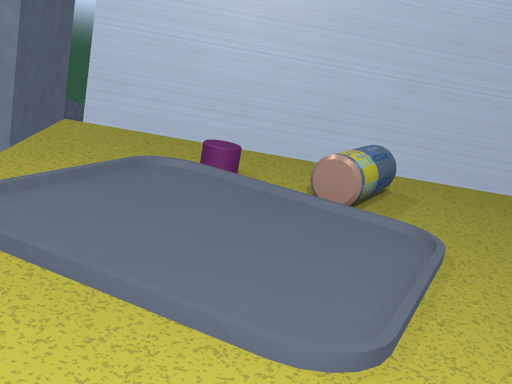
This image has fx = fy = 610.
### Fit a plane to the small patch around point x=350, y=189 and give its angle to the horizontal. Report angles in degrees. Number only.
89

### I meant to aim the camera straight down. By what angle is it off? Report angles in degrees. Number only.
75

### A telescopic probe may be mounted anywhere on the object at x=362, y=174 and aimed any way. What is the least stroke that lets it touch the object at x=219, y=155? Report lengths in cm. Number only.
8.6

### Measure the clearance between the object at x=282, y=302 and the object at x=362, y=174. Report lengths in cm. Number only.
1.1

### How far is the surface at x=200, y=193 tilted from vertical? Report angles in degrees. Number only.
90

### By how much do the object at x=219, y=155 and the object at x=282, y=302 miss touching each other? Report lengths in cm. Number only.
0.7

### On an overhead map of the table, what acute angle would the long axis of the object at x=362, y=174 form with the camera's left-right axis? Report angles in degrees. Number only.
62

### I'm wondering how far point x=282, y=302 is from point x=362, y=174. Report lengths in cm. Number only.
25.6

